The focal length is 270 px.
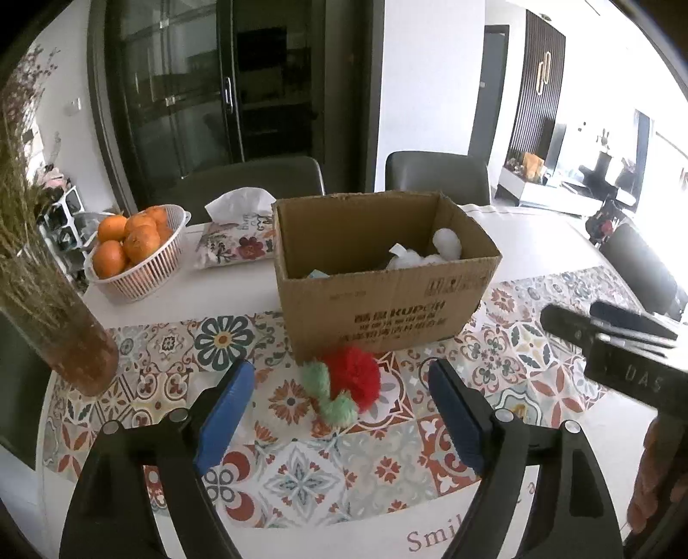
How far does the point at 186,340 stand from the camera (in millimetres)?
340

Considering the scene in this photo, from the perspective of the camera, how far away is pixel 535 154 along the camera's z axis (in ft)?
6.771

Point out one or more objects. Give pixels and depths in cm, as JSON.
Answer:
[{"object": "open cardboard box", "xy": [379, 297], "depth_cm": 24.6}, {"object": "floral tissue pack", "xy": [237, 241], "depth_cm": 42.6}]

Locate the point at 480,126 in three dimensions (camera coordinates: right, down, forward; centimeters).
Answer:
(166.0, -197.9, 237.5)

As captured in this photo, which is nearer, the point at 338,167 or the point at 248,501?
the point at 248,501

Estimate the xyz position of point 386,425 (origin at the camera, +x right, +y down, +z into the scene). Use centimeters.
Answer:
(5.2, 15.1, 27.0)

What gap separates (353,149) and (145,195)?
1347mm

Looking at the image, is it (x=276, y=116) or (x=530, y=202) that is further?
(x=530, y=202)

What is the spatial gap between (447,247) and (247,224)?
13.01 inches

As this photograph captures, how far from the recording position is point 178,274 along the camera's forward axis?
0.438m

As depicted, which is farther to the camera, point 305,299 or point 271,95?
point 271,95

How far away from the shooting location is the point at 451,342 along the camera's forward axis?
349 millimetres

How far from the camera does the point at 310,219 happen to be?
332 mm

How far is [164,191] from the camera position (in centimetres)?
128.1

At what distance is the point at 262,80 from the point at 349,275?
1511mm

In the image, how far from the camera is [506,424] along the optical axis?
6.5 centimetres

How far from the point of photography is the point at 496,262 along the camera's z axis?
0.247 m

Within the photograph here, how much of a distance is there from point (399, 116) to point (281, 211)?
48.40 inches
